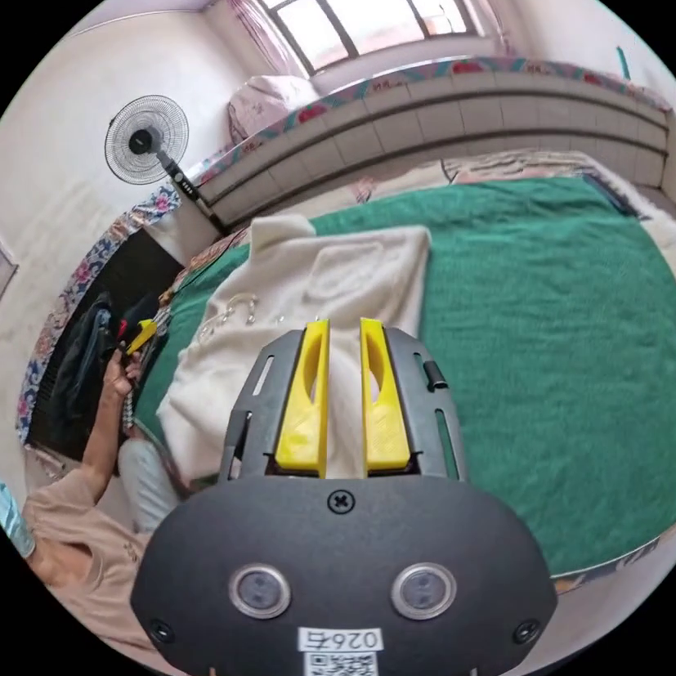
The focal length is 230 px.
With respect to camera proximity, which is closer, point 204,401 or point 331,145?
point 204,401

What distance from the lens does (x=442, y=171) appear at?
1.913ft

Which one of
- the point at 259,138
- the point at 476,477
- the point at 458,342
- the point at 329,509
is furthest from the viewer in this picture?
the point at 259,138

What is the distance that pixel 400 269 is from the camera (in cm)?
39.7

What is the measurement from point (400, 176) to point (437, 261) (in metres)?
0.487

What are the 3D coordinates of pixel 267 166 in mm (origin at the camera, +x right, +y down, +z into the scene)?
(-473, -1110, 1216)

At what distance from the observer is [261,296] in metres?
0.602

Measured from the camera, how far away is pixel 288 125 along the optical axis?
3.160 ft

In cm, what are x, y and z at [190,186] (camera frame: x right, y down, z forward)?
(-92.4, -91.3, 106.3)

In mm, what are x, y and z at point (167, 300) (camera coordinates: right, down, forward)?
(-971, -204, 1099)

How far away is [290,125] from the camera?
3.157ft

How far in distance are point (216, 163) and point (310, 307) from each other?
154.1 cm

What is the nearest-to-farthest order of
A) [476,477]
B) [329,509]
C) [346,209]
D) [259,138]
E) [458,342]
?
[329,509] → [476,477] → [458,342] → [346,209] → [259,138]

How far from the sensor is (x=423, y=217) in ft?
1.592

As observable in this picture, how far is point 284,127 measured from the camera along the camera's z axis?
3.196ft

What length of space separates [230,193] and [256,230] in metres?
1.233

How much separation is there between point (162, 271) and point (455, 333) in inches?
66.43

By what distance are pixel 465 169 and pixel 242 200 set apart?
153.0cm

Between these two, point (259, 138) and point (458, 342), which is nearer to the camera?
point (458, 342)

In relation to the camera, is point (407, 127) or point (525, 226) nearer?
point (525, 226)

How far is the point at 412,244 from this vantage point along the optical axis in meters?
0.402

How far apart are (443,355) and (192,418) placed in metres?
0.427

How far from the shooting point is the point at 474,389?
27.6 centimetres
